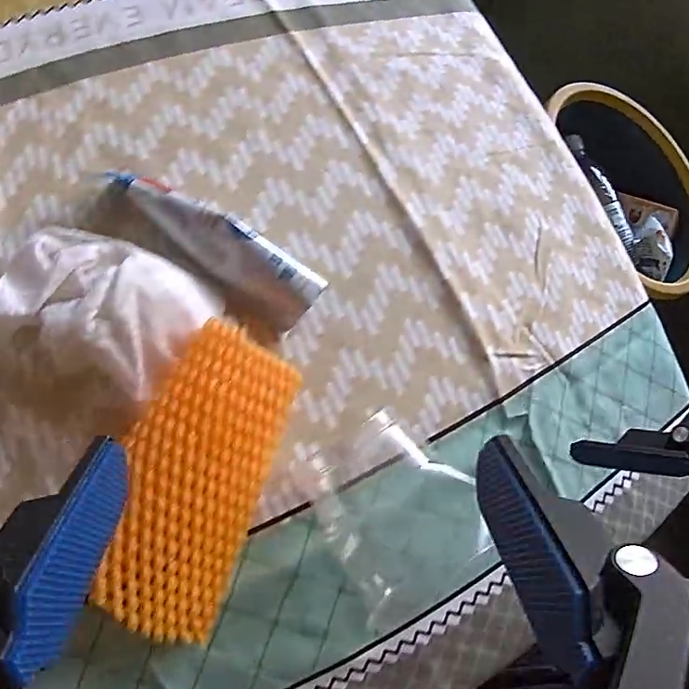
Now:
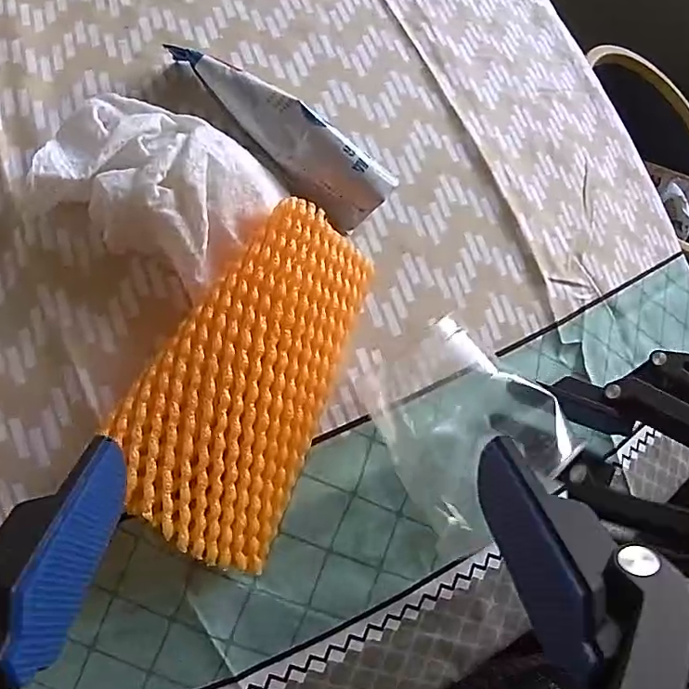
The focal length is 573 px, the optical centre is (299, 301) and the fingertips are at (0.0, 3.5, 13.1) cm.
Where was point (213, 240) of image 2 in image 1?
[147, 363]
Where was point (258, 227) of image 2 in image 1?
[187, 347]
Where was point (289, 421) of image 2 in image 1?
[221, 520]
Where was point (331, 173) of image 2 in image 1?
[262, 281]
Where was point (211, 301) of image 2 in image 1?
[147, 419]
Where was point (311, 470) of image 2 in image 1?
[254, 554]
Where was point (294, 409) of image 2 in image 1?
[226, 510]
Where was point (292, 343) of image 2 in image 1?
[221, 452]
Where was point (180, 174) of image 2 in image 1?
[112, 307]
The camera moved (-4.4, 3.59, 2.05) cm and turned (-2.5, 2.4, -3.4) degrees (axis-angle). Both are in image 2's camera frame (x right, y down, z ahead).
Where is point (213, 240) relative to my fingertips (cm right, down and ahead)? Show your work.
Same point in image 1: (147, 363)
Lens distortion: small
With the camera's turn undone = (147, 363) rotated by (2.5, -2.4, 3.4) degrees = (119, 329)
Disparity in x = 119 - 213 = -94 px
Pixels from centre = 119 - 299 = -180 px
Depth = (focal length * move right - pixels from centre * move ahead) / disparity = (573 * (-4.4) - (-180) * 2.05) / (-94) = (-2521.2 - (-369)) / (-94) = -2152.2 / (-94) = 22.9 cm
Right of the camera = (x - centre x) * depth / focal length = (213 - 299) * 22.9 / 573 = -3.4 cm
Down from the camera = (y - centre y) * depth / focal length = (240 - 301) * 22.9 / 573 = -2.4 cm
From the fingertips = (right, down, depth) - fingertips = (-3.4, -2.4, 22.9) - (0.0, 3.5, 13.1) = (-3.4, -5.9, 9.8) cm
Is that point where the fingertips would close? no
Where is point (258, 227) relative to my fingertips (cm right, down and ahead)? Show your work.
Same point in image 1: (187, 347)
Lens distortion: small
With the camera's turn undone = (187, 347) rotated by (2.5, -2.4, 3.4) degrees = (160, 315)
Disparity in x = 160 - 258 = -98 px
Pixels from centre = 160 - 299 = -139 px
Depth = (focal length * move right - pixels from centre * move ahead) / disparity = (573 * (-4.4) - (-139) * 2.05) / (-98) = (-2521.2 - (-284.95)) / (-98) = -2236.25 / (-98) = 22.8 cm
Right of the camera = (x - centre x) * depth / focal length = (258 - 299) * 22.8 / 573 = -1.6 cm
Down from the camera = (y - centre y) * depth / focal length = (227 - 301) * 22.8 / 573 = -2.9 cm
From the fingertips = (right, down, depth) - fingertips = (-1.6, -2.9, 22.8) - (0.0, 3.5, 13.1) = (-1.6, -6.4, 9.7) cm
Is that point where the fingertips would close? no
